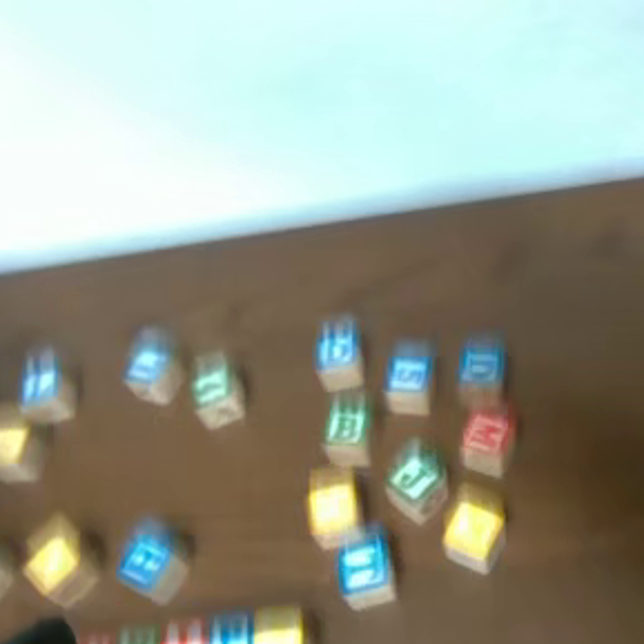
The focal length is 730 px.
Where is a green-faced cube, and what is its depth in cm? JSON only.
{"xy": [420, 475], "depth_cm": 49.0}
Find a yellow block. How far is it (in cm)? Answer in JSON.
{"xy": [275, 620], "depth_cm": 44.8}
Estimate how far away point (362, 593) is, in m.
0.453
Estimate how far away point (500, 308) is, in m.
0.599
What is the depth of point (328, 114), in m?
0.596
